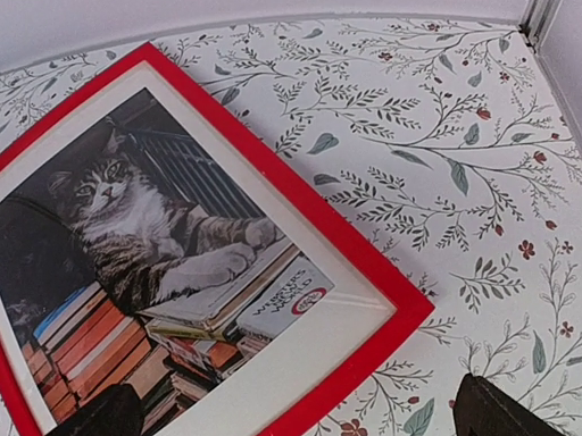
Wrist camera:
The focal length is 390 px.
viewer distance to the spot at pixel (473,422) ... 86 mm
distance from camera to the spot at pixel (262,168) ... 334 mm
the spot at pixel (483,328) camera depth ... 270 mm
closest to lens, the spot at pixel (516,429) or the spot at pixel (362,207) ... the spot at pixel (516,429)
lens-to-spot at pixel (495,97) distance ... 367 mm
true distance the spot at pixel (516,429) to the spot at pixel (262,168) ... 292 mm
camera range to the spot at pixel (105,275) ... 305 mm
